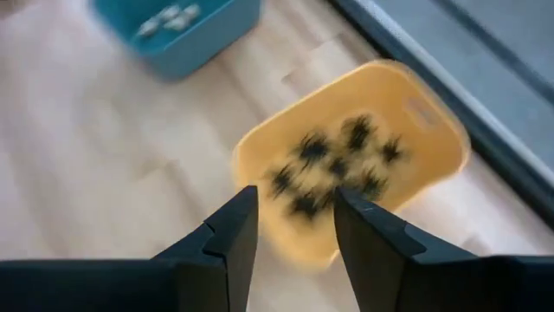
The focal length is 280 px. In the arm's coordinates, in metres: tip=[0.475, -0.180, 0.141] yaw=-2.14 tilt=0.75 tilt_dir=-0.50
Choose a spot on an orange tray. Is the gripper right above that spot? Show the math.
Orange tray: at (423, 117)
Spot straight below the gripper: (299, 237)
Error right in the picture ≈ 0.100 m
Error up in the picture ≈ 0.087 m
Picture right, in the arm's axes = (cos(yaw), sin(yaw)) = (cos(-2.14), sin(-2.14)) = (-0.539, -0.842)
Picture up, in the arm's axes = (-sin(yaw), cos(yaw)) = (0.842, -0.539)
Move = error right × picture right + error up × picture up = 0.100 × (-0.539, -0.842) + 0.087 × (0.842, -0.539) = (0.019, -0.131) m
Goal = tip + move = (0.475, -0.180) + (0.019, -0.131) = (0.494, -0.311) m
Distance to move = √(0.019² + (-0.131)²) = 0.132 m
Lined up (within 0.02 m)? 0.132 ≥ 0.02, so no
